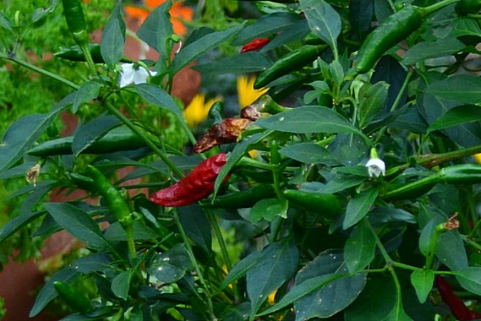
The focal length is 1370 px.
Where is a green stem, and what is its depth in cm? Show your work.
Position in the image: (194, 264)
Endpoints: (174, 210), (215, 318)
Span in the image = √((215 − 174)² + (318 − 210)²) = 116 px
True span ≈ 6.2 cm
Distance = focal length × true span ÷ span in the image = 1370 × 6.2 ÷ 116 = 73.2 cm
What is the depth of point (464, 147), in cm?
74.0
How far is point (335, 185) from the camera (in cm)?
65.3
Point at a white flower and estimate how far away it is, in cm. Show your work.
Position in the image: (134, 74)
Endpoints: (120, 76), (156, 72)
Span in the image = √((156 − 120)² + (76 − 72)²) = 36 px
True span ≈ 2.0 cm
Distance = focal length × true span ÷ span in the image = 1370 × 2.0 ÷ 36 = 76.1 cm
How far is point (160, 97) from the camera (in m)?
0.690
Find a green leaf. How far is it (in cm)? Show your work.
Position in the image: (309, 121)
Endpoints: (257, 120), (362, 133)
Span in the image = √((362 − 257)² + (133 − 120)²) = 106 px
True span ≈ 5.0 cm
Distance = focal length × true span ÷ span in the image = 1370 × 5.0 ÷ 106 = 64.6 cm
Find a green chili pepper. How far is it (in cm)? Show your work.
Position in the image: (95, 147)
Endpoints: (27, 152), (141, 139)
Span in the image = √((141 − 27)² + (152 − 139)²) = 115 px
True span ≈ 6.5 cm
Distance = focal length × true span ÷ span in the image = 1370 × 6.5 ÷ 115 = 77.4 cm
